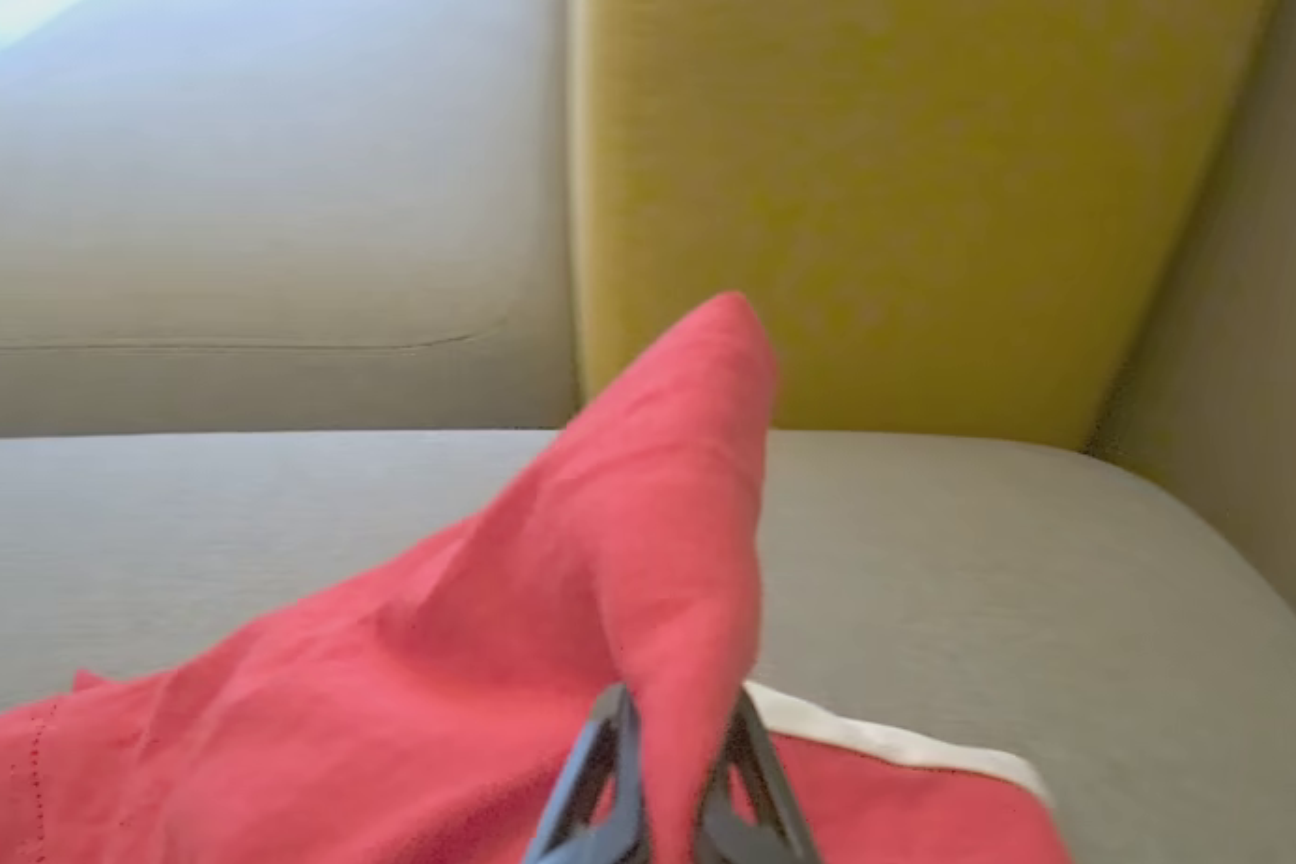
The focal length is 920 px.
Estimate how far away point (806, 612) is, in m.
0.311
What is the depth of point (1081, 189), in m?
0.374
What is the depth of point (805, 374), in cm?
44.2
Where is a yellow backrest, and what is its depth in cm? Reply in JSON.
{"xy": [909, 70], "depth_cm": 35.0}
